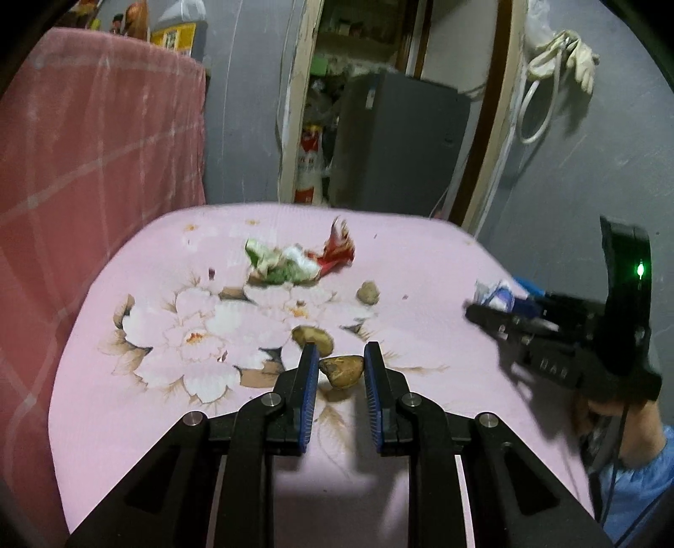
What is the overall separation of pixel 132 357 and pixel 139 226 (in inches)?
9.73

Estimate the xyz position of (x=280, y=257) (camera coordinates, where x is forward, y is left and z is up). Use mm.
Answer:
(192, 44, 20)

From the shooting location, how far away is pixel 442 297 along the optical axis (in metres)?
0.216

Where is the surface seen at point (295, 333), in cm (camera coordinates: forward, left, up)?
(15.7, 2.7, -3.1)

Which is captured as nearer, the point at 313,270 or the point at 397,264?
the point at 313,270

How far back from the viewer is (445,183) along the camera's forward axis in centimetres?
117.0

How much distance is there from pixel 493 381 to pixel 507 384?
0.014 m

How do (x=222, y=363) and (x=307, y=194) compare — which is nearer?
(x=222, y=363)

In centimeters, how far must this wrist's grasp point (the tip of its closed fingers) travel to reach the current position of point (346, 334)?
3.0

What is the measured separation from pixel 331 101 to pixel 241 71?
1081 millimetres

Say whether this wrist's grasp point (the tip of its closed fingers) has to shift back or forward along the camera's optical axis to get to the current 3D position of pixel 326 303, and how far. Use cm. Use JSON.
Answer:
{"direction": "forward", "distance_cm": 5.5}

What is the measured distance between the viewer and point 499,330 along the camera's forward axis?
164 mm

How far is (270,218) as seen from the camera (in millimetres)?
286

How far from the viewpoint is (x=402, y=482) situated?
0.299 ft

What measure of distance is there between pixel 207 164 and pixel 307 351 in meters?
0.660

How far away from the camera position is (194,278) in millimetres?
183

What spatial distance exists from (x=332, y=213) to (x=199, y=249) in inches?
7.07

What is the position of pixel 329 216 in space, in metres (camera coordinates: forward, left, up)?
(0.325, 0.012, 0.087)

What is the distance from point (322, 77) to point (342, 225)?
5.369 feet

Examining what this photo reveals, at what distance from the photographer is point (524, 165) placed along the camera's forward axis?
2.353 feet

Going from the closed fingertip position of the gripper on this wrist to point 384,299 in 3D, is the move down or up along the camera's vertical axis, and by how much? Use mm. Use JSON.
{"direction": "up", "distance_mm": 22}

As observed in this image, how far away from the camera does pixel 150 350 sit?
12.4 cm

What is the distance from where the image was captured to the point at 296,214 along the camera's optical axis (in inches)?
12.31

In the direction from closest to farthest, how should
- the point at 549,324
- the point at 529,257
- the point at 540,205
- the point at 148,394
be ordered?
1. the point at 148,394
2. the point at 549,324
3. the point at 540,205
4. the point at 529,257

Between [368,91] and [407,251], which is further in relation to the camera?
[368,91]

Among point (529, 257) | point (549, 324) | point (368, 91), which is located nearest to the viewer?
point (549, 324)

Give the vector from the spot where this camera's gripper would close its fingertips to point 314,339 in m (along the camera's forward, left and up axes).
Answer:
(0.018, 0.014, 0.002)
